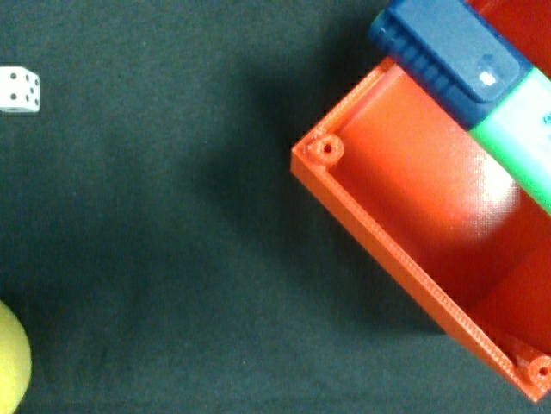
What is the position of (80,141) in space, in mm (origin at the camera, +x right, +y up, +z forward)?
(-87, 30, 233)

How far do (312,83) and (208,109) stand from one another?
1.85 inches

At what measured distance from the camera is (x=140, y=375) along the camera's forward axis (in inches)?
9.15

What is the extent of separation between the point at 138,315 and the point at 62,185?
0.066 m

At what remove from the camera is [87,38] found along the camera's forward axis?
0.764ft

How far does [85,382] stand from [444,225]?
172mm

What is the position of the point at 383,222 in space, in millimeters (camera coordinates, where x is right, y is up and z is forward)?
(47, -6, 229)

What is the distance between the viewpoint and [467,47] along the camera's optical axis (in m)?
0.135

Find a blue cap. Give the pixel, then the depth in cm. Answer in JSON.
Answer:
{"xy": [482, 78], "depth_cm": 13.5}

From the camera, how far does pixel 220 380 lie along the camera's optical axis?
9.12 inches

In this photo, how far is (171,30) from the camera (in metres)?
0.232

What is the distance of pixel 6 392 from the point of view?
0.635ft

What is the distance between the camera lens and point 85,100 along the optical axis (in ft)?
0.764

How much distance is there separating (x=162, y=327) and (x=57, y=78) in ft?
0.391

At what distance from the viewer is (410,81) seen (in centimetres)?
22.9
